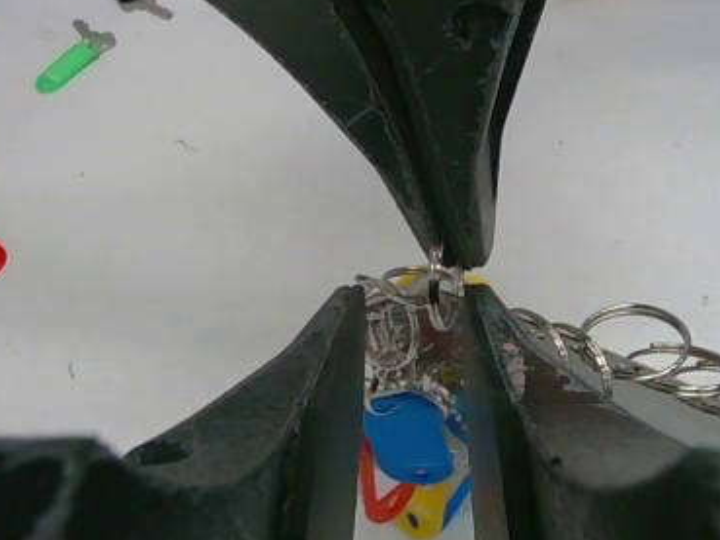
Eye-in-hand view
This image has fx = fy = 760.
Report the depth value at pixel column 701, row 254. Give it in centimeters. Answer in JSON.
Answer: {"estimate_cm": 30.1}
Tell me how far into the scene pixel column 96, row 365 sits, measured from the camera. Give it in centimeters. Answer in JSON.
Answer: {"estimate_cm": 34.2}
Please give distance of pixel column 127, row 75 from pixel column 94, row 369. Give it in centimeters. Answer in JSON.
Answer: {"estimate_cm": 20.8}
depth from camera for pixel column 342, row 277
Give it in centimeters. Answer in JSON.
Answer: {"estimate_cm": 33.8}
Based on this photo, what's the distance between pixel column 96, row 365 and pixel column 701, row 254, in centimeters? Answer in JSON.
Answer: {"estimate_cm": 26.0}
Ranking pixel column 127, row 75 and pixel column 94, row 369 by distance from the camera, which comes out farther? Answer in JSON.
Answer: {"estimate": "pixel column 127, row 75"}
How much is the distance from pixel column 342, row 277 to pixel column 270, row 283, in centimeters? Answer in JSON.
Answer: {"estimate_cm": 3.3}
